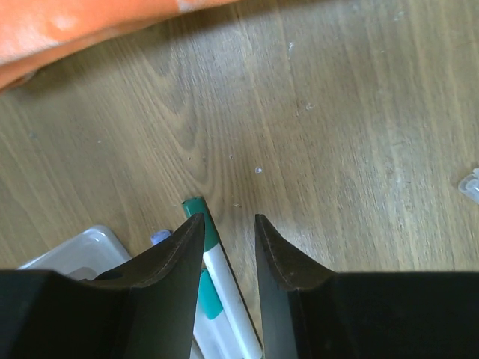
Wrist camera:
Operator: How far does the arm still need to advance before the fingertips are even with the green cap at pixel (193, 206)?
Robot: about 1.9cm
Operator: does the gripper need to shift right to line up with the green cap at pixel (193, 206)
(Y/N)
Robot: N
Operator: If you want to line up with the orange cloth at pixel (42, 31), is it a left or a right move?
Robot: left
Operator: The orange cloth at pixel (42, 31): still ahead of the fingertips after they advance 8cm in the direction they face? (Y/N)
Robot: N
